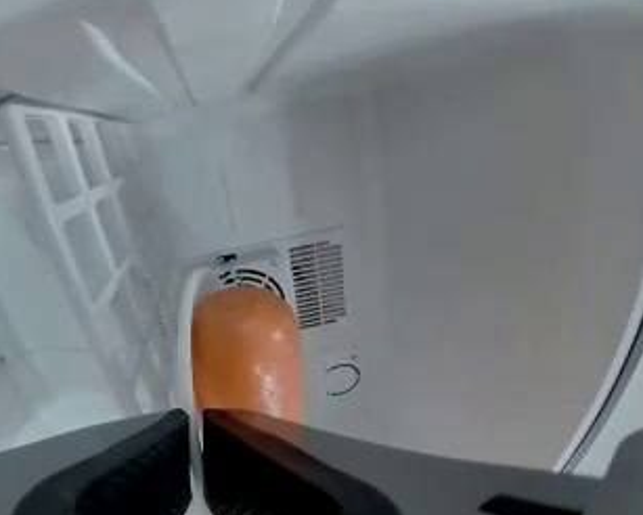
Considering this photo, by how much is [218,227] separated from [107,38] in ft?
0.689

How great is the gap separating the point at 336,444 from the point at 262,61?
0.439 feet

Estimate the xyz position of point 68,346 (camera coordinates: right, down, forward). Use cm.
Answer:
(-24.4, 9.5, 23.9)

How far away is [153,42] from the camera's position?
61mm

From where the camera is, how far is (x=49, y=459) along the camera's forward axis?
50 millimetres

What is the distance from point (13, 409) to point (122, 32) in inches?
13.89

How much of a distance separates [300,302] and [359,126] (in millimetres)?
163

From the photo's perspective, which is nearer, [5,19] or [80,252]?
[5,19]

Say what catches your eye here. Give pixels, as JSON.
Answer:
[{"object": "plate", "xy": [195, 507]}]

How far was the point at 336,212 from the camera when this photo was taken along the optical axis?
28.2 cm

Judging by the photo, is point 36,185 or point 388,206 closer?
point 36,185

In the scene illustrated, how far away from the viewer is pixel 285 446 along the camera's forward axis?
8.2cm

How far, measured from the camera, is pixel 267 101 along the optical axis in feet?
0.747

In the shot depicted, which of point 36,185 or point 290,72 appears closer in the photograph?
point 36,185

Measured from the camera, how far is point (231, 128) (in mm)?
230

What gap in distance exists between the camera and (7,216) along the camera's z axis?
0.179 m

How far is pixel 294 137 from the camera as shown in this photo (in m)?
0.249

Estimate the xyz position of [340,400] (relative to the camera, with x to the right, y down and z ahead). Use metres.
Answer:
(0.029, 0.165, 0.366)
